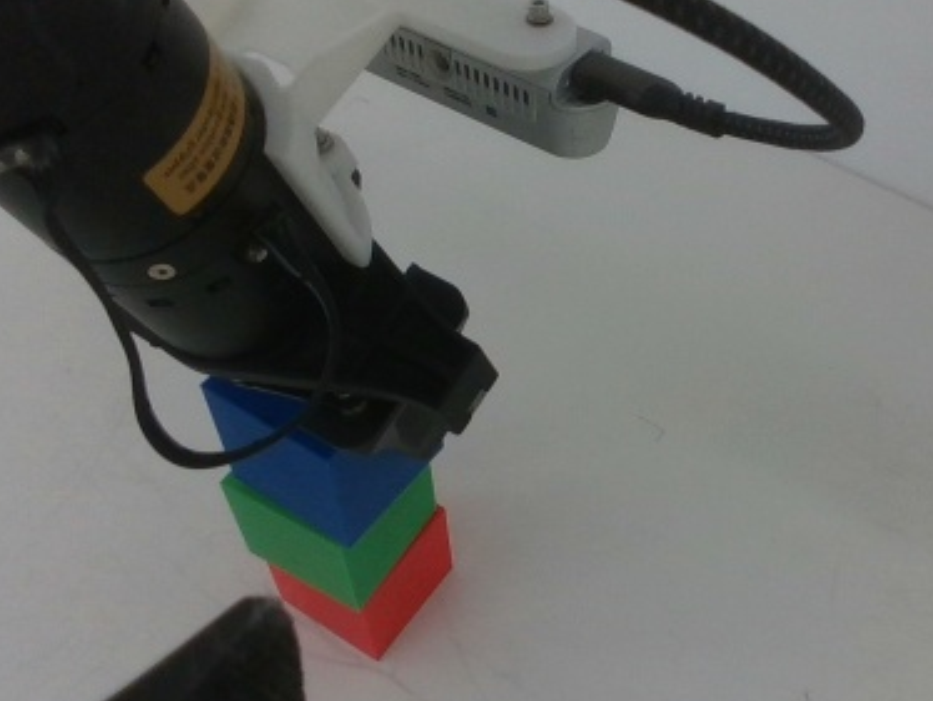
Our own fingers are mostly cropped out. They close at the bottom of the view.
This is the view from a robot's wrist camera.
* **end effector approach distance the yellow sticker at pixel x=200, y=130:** 111 millimetres
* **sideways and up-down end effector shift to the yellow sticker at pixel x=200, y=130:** left: 78 millimetres and up: 42 millimetres
